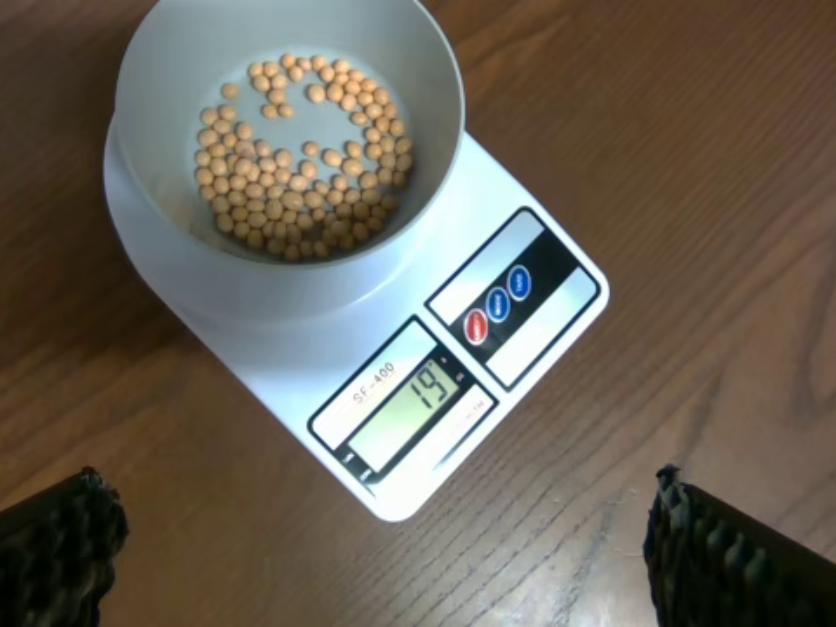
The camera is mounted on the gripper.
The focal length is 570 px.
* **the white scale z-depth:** 25 cm
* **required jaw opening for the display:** 2 cm
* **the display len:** 5 cm
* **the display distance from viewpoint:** 25 cm
